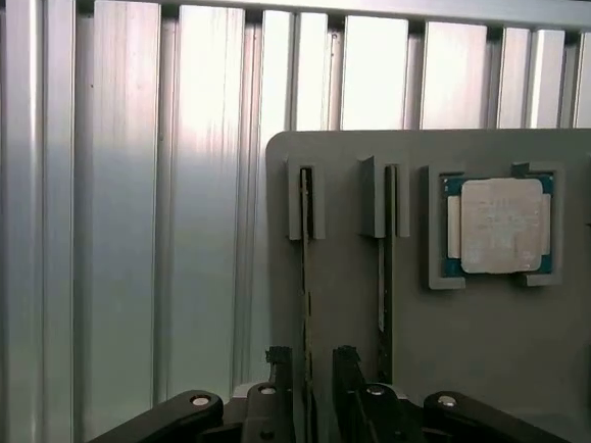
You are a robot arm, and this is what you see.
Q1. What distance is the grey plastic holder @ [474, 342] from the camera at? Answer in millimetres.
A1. 198

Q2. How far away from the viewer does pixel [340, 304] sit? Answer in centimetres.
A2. 19.3

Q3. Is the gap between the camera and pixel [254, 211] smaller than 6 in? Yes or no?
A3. no

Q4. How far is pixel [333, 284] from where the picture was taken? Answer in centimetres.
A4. 19.3

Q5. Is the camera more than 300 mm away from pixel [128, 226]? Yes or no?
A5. no

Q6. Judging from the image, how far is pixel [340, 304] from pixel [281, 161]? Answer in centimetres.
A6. 7.4

